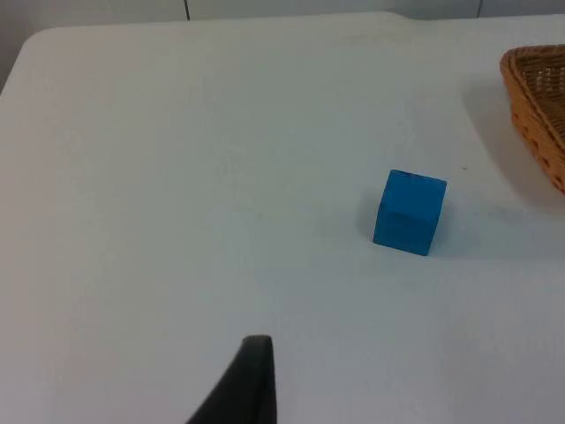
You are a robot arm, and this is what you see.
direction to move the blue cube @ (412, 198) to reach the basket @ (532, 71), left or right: right
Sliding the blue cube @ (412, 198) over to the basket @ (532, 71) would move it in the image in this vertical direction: up.
